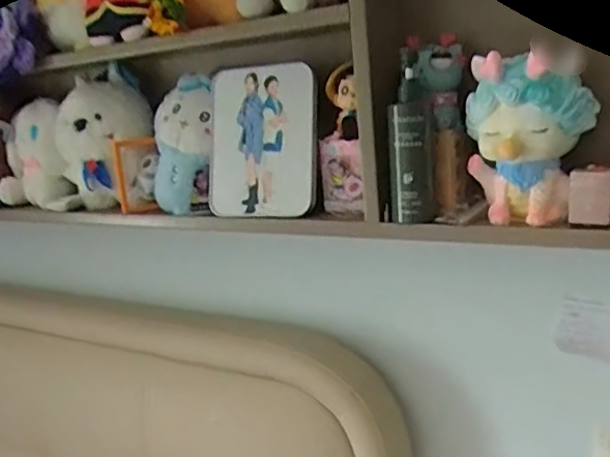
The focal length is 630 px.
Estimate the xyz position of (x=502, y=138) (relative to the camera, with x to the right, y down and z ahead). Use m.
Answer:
(0.204, -0.094, 0.648)

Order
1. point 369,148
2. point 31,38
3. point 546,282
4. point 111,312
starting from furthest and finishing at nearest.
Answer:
point 111,312 → point 31,38 → point 546,282 → point 369,148

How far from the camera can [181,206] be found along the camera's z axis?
0.884m

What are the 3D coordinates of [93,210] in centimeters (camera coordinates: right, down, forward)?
(-34.5, -3.0, 102.3)

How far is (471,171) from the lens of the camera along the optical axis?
70.1 centimetres

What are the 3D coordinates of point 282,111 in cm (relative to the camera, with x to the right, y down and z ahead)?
(-2.9, -15.0, 80.0)

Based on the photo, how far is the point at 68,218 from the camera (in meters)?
1.014

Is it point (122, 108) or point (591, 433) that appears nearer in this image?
point (591, 433)

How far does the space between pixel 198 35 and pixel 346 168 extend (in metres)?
0.265

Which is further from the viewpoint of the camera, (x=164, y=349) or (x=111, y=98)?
(x=164, y=349)

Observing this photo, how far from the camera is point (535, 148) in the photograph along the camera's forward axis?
635 mm

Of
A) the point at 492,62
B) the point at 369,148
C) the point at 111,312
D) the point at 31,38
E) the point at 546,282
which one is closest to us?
the point at 492,62

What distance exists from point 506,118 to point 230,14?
389mm

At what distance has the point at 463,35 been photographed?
75.3 centimetres

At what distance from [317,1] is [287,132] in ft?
0.553

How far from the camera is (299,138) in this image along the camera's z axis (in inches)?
31.24

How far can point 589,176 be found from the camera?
0.601m

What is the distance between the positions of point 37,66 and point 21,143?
6.05 inches

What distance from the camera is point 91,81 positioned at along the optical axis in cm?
96.1

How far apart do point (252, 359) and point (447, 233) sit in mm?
695

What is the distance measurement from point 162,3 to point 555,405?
0.723 meters

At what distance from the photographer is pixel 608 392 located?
2.570ft
